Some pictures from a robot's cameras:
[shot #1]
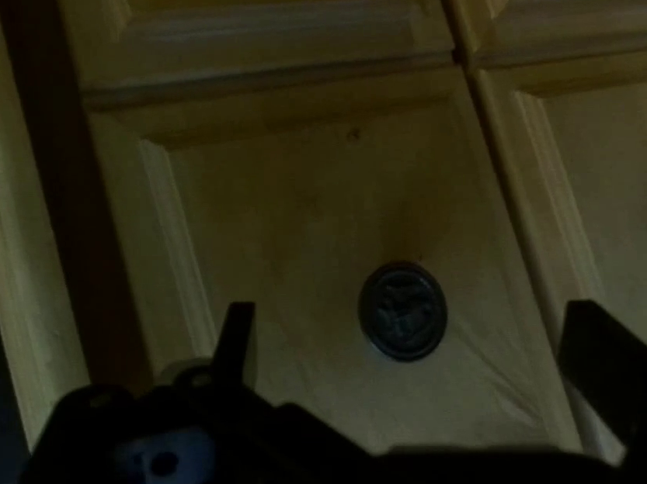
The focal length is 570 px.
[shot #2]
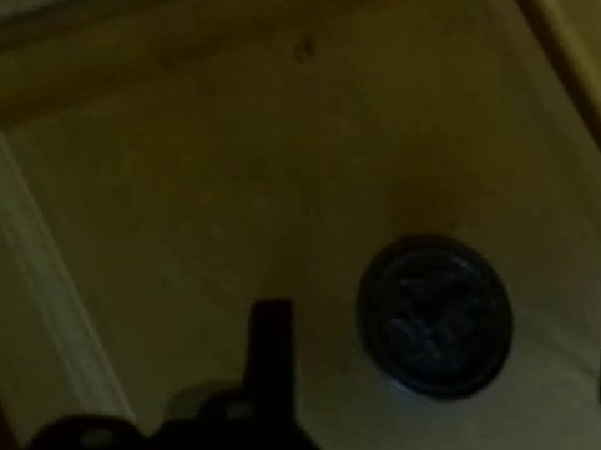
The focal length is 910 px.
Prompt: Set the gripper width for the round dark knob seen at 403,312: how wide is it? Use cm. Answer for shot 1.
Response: My estimate is 2.9 cm.

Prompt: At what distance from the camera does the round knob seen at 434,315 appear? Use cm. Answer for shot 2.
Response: It's 16.4 cm away.

